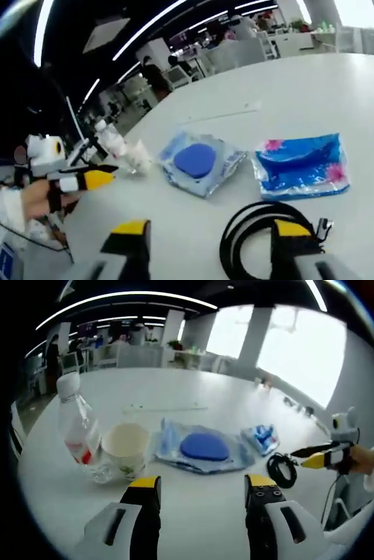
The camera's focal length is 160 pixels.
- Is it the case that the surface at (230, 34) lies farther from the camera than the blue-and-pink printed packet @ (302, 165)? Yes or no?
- yes
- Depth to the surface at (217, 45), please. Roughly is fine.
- 8 feet
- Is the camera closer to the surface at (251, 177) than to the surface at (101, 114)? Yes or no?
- yes
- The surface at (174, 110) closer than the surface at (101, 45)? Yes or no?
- yes
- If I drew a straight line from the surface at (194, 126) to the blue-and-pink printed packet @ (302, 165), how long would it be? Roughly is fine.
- 1 foot
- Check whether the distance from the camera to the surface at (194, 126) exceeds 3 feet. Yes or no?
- no
